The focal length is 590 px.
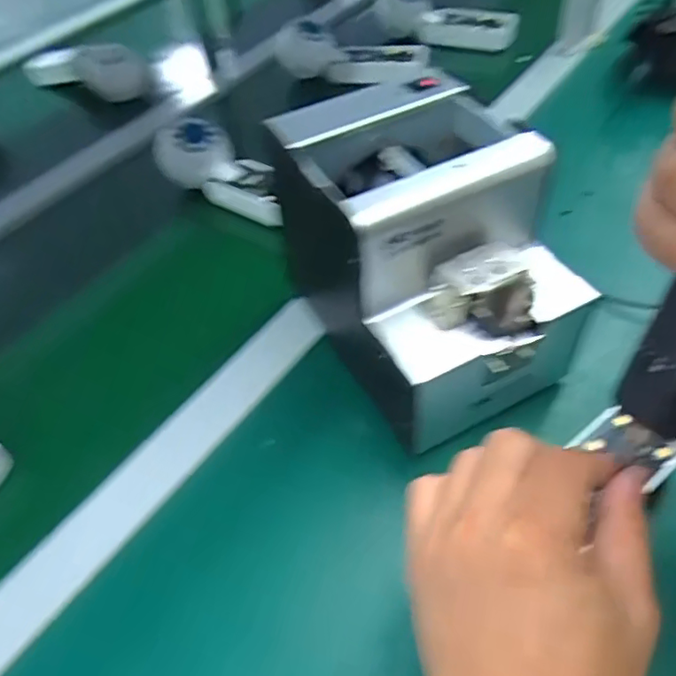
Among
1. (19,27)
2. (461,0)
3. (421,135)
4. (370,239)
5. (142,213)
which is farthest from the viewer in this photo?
(461,0)

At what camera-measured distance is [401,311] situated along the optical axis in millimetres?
337

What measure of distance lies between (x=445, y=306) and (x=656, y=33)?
453 mm

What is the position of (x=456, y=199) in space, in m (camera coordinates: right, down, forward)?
(0.063, -0.073, 0.313)

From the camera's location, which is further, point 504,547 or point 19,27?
point 19,27

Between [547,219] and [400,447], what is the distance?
0.248m

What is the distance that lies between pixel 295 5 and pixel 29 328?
0.711 metres

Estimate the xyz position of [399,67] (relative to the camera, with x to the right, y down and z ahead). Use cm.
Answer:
(6.9, -30.6, 67.3)

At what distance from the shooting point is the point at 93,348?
2.200 feet

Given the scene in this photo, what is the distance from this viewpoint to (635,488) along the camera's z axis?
0.232 metres

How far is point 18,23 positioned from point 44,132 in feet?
1.681

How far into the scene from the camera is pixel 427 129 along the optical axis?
1.221ft

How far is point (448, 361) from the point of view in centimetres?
31.8

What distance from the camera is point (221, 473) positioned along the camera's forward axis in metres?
0.372

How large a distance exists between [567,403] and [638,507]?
16.6 centimetres

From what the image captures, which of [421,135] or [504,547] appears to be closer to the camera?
[504,547]

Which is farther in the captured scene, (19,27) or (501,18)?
(19,27)

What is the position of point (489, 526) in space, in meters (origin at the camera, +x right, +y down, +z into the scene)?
(0.052, 0.065, 0.205)

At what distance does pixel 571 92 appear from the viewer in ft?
2.031

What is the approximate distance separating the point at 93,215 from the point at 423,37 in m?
0.462

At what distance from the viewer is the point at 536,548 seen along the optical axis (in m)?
0.191

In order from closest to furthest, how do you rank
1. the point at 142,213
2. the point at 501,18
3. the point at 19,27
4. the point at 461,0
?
the point at 142,213 < the point at 501,18 < the point at 19,27 < the point at 461,0

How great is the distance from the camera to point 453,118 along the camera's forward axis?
1.212 ft
